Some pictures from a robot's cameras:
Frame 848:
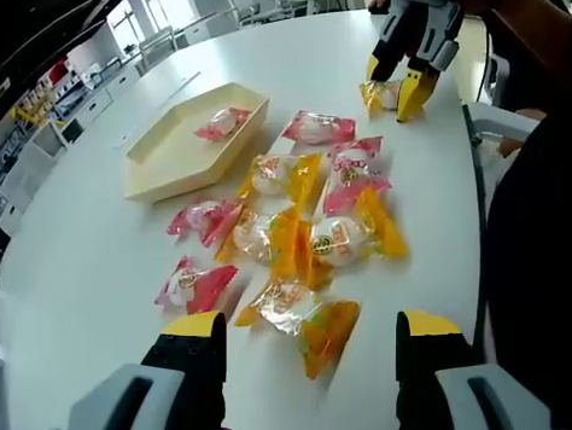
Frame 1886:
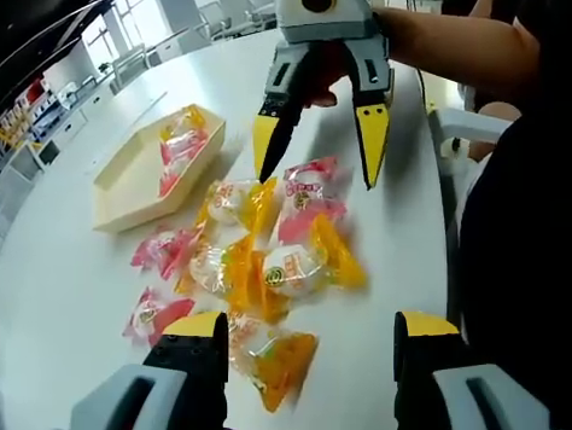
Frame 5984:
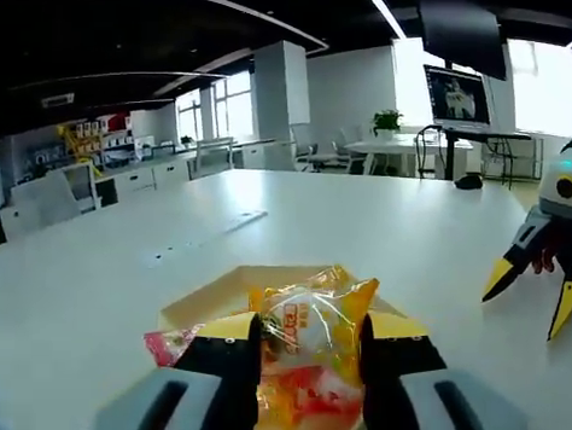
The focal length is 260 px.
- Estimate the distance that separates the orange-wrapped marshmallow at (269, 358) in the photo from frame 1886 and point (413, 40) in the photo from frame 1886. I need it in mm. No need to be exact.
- Taking depth into account, the orange-wrapped marshmallow at (269, 358) in the photo from frame 1886 and point (413, 40) in the photo from frame 1886 are 308 millimeters apart.
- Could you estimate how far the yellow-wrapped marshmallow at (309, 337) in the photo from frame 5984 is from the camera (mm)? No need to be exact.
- The yellow-wrapped marshmallow at (309, 337) in the photo from frame 5984 has a depth from the camera of 97 millimeters.
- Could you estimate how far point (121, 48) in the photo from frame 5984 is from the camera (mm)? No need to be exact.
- The camera is separated from point (121, 48) in the photo from frame 5984 by 2733 millimeters.
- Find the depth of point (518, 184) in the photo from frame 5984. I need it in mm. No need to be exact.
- From where the picture was taken, point (518, 184) in the photo from frame 5984 is about 2733 millimeters away.
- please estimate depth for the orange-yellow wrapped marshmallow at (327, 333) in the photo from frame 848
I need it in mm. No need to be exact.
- Along the camera's viewing axis, the orange-yellow wrapped marshmallow at (327, 333) in the photo from frame 848 is 125 millimeters out.
